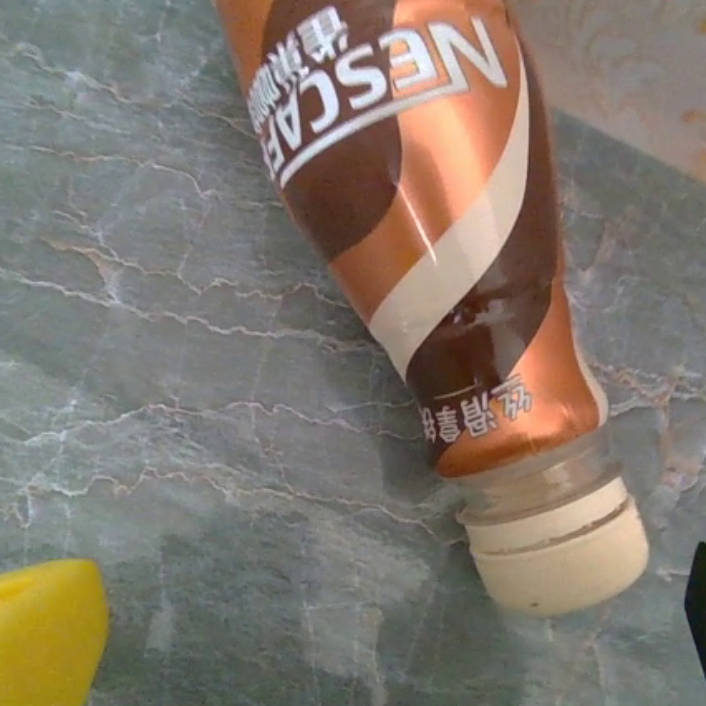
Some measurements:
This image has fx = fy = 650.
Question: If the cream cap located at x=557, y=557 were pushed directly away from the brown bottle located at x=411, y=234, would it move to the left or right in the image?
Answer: right

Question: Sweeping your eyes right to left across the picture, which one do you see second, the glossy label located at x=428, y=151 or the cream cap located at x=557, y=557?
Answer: the glossy label

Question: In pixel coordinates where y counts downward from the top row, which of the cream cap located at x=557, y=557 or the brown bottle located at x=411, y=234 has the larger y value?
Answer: the cream cap

